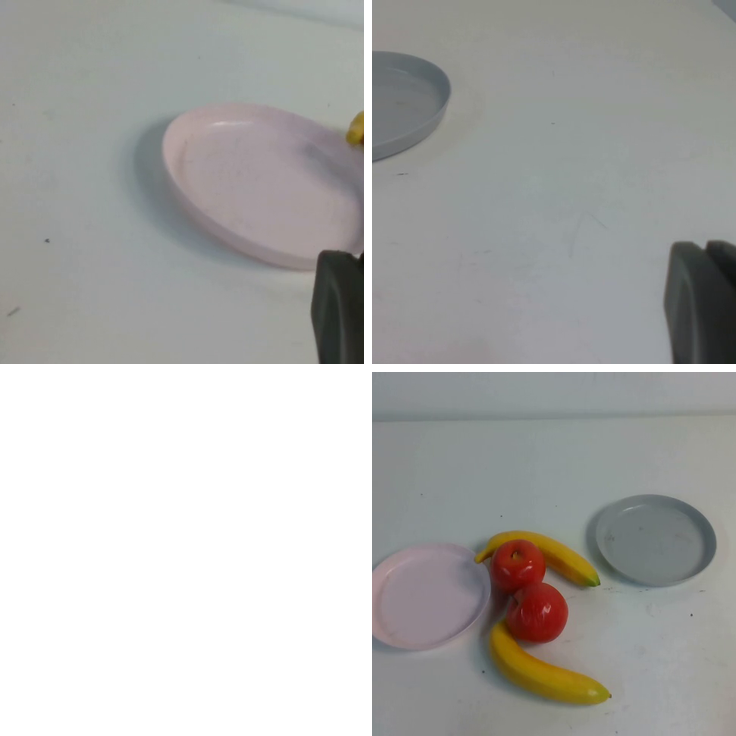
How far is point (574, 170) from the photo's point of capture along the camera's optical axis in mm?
387

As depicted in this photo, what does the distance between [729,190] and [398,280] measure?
10.32 inches

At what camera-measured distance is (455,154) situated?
0.394 metres

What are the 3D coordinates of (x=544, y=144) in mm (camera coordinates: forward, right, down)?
(413, -9, -34)

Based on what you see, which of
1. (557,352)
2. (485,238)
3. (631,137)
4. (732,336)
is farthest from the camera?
(631,137)

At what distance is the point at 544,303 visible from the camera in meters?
0.286

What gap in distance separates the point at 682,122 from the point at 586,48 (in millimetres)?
175

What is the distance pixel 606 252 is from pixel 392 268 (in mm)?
145

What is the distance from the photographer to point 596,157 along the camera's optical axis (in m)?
0.403

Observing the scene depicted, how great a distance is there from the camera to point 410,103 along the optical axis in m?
0.447

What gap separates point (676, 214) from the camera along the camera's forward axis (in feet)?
1.163

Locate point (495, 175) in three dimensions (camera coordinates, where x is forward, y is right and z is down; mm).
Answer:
(376, -48, -6)

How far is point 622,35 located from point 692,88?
14.1 centimetres

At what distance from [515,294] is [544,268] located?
0.029 meters

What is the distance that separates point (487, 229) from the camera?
330mm

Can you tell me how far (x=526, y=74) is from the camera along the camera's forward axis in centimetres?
50.8

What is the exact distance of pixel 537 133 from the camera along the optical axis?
42.4 cm

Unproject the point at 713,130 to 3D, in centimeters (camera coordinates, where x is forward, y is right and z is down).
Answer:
(44.4, 14.9, -4.8)

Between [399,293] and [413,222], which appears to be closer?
[399,293]

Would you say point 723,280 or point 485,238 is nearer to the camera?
point 723,280

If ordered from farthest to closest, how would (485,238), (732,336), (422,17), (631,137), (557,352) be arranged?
(422,17), (631,137), (485,238), (557,352), (732,336)

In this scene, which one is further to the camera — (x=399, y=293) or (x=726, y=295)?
(x=399, y=293)

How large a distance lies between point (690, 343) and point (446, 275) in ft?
0.791
